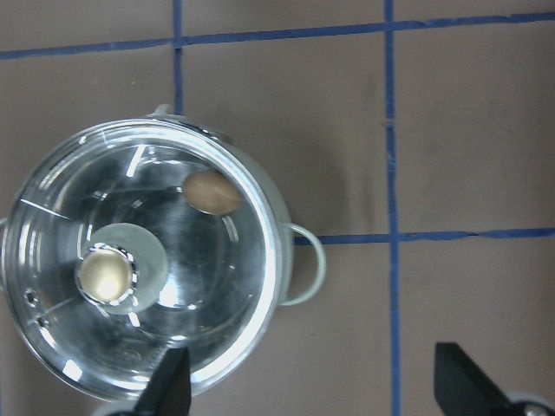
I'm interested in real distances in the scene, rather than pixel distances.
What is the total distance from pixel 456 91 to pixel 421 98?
0.130 ft

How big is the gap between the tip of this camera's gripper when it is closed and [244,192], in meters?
0.197

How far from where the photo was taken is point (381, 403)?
0.459 metres

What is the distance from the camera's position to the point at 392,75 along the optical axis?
0.451 metres

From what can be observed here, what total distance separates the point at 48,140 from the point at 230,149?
0.276m

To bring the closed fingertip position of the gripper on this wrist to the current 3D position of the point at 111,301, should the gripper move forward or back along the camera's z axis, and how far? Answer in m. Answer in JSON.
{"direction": "forward", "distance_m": 0.120}

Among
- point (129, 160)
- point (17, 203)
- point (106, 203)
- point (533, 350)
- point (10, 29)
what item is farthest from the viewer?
point (10, 29)

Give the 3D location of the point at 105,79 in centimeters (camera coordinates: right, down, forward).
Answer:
(-21.0, -15.0, 47.4)

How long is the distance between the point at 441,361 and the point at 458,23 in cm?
42.3

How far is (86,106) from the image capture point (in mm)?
477

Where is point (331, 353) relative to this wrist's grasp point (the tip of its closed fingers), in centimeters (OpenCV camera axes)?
(4.6, 11.1, 30.2)

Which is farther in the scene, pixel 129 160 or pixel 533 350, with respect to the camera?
pixel 533 350

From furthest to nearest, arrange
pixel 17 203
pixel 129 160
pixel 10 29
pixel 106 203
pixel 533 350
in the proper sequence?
1. pixel 10 29
2. pixel 533 350
3. pixel 106 203
4. pixel 129 160
5. pixel 17 203

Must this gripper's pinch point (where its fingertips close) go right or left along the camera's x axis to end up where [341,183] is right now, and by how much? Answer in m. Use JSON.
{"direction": "right", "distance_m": 0.056}

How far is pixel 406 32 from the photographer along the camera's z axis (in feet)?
1.472

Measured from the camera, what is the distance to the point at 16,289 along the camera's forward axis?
0.344 m

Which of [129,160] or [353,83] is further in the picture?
[353,83]

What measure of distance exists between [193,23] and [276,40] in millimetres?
99

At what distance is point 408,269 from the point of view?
0.454m

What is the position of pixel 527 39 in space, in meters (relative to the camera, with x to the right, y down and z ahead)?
(0.270, -0.183, 0.439)

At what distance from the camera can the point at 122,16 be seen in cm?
47.2

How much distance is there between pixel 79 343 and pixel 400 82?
420 millimetres

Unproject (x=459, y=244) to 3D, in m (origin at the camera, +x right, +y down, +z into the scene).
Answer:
(0.198, 0.044, 0.450)

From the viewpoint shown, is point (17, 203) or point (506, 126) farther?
point (506, 126)

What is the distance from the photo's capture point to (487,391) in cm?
11.1

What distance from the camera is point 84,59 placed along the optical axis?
476mm

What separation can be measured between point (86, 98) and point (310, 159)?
0.910 ft
